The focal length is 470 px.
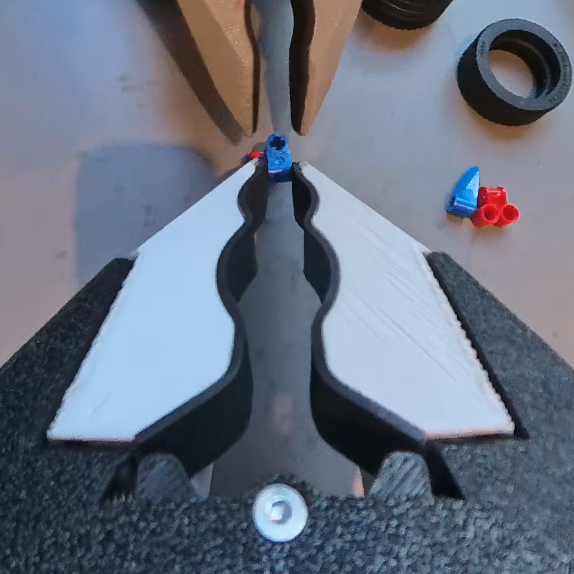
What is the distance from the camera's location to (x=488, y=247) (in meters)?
0.18

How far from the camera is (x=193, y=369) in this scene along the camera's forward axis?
0.246 ft

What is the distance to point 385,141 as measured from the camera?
17.8cm

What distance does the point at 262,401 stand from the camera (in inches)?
6.44

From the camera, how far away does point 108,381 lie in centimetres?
7.3

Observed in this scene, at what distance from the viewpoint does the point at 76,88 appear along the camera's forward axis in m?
0.16

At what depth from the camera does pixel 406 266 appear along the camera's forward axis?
9.5 centimetres

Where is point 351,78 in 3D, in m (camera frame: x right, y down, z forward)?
(0.026, -0.085, 0.179)

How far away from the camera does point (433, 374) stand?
75mm

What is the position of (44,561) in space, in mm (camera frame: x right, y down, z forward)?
(-25, 27, 52)

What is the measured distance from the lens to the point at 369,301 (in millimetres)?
87
